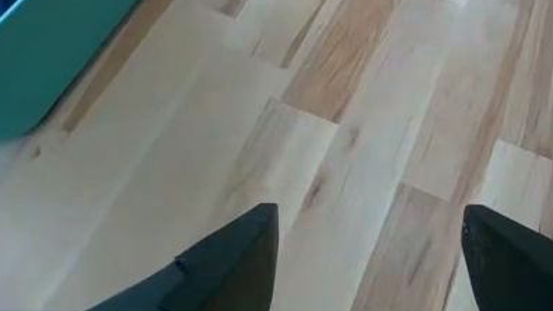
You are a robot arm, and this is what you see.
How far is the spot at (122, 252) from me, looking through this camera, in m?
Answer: 0.240 m
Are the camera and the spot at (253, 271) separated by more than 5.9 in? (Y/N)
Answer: N
